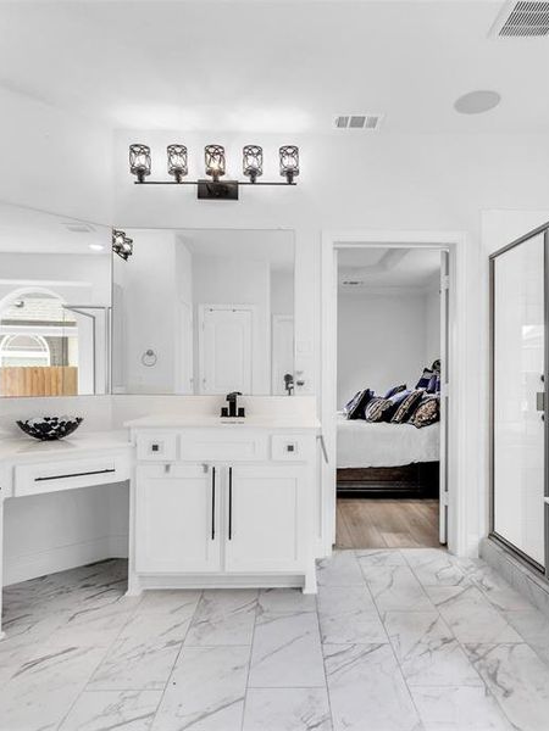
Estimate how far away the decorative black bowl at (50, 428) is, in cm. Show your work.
Edge pixels: (16, 421), (83, 421)
Real size: about 35.4 cm
Size in the image = 83 - 16 = 67 px
Focal length: about 500 px
Depth = focal length * real size / size in the image = 500 * 35.4 / 67 = 264.2 cm
